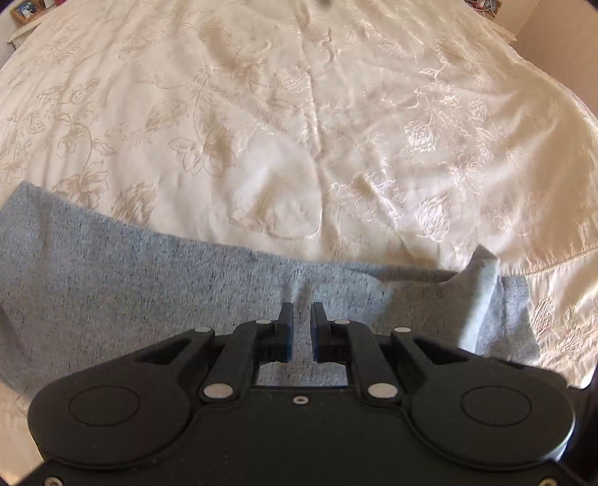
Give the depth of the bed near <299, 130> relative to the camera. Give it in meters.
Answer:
0.324 m
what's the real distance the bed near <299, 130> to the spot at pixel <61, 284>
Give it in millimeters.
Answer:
328 mm
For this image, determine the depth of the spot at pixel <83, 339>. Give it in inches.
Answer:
8.1 in
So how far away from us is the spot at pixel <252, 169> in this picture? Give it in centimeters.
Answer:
29.5 cm
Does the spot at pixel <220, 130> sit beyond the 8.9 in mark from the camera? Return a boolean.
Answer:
true
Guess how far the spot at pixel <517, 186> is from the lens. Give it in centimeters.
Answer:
36.4 cm
